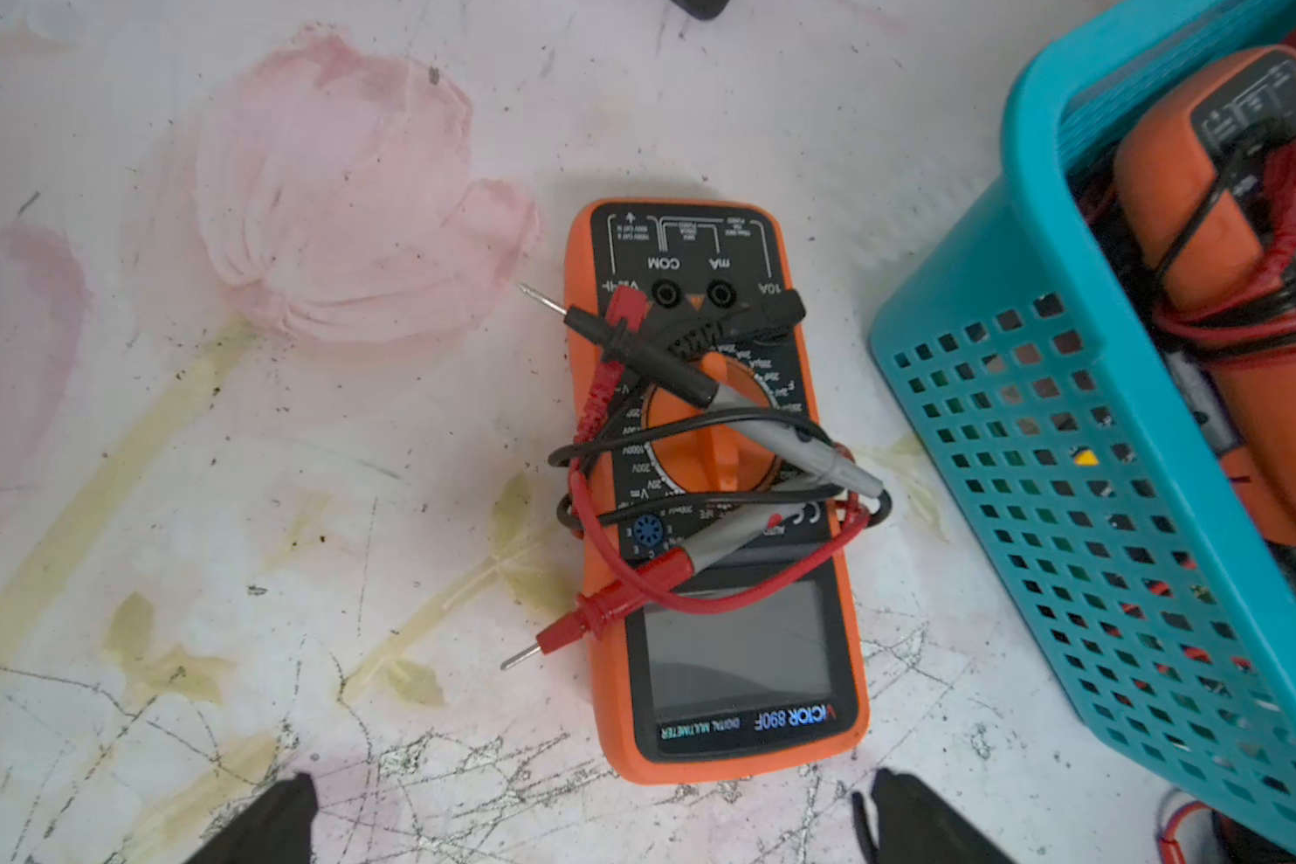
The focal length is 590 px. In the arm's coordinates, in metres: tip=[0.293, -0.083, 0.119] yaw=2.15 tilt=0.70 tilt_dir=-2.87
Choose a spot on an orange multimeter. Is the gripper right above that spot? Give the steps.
Orange multimeter: at (717, 477)
Where the gripper would land: (518, 705)
Gap right in the picture ≈ 0.051 m
Gap up in the picture ≈ 0.065 m
Picture right, in the arm's axes = (cos(yaw), sin(yaw)) = (cos(2.15), sin(2.15)) = (-0.547, 0.837)
Picture up, in the arm's axes = (-sin(yaw), cos(yaw)) = (-0.837, -0.547)
Move = gap right × picture right + gap up × picture up = 0.051 × (-0.547, 0.837) + 0.065 × (-0.837, -0.547) = (-0.082, 0.007) m
Goal = tip + move = (0.293, -0.083) + (-0.082, 0.007) = (0.211, -0.076) m
Length of the move = √((-0.082)² + 0.007²) = 0.082 m
Lined up (within 0.02 m)? 0.082 ≥ 0.02, so no
